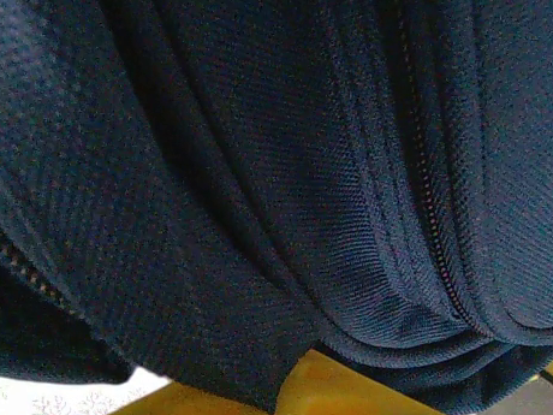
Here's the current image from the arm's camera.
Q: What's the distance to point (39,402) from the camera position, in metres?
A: Around 0.162 m.
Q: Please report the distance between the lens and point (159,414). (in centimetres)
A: Around 6.7 cm.
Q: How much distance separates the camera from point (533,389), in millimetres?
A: Around 198 mm.
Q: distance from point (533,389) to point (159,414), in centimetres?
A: Around 18.6 cm.
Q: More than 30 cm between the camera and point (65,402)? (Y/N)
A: N.
